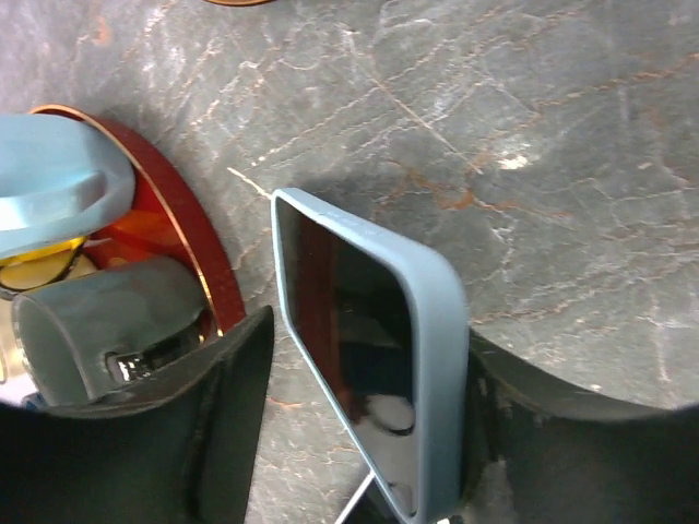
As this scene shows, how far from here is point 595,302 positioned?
152 millimetres

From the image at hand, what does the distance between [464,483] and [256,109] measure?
0.623 feet

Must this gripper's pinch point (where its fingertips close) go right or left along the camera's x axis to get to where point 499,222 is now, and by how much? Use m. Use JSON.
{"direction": "right", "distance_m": 0.057}

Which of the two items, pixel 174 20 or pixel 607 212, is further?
pixel 174 20

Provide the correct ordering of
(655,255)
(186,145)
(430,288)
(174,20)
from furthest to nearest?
1. (186,145)
2. (174,20)
3. (655,255)
4. (430,288)

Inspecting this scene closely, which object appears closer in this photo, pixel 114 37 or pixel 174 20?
pixel 174 20

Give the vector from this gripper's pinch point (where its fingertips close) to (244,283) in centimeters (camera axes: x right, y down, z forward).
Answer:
(-6.7, -0.7, 11.4)

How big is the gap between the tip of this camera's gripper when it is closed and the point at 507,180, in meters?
0.076

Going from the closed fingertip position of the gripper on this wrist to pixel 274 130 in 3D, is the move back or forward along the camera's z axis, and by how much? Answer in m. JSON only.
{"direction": "forward", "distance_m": 0.064}

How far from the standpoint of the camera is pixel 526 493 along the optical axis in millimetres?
66

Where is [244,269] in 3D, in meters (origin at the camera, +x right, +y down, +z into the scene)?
(-0.067, 0.003, 0.259)

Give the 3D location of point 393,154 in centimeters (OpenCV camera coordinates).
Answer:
(1.6, -4.6, 18.0)

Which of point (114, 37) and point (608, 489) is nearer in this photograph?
point (608, 489)

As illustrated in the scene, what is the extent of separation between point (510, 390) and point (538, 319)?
0.322ft

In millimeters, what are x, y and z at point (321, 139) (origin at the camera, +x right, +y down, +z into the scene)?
(-16, -58, 198)

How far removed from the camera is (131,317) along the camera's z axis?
0.771 feet

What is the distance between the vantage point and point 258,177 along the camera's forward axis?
229mm

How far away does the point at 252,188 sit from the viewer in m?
0.234

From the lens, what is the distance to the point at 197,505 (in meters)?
0.079

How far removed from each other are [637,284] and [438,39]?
0.363ft

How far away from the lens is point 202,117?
240mm

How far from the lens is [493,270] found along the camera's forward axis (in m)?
0.170

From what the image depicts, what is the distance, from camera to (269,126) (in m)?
0.214

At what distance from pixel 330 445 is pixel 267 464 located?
0.258ft

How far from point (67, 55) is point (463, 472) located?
0.365 m

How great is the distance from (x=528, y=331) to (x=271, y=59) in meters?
0.167

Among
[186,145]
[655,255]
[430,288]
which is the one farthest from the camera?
[186,145]
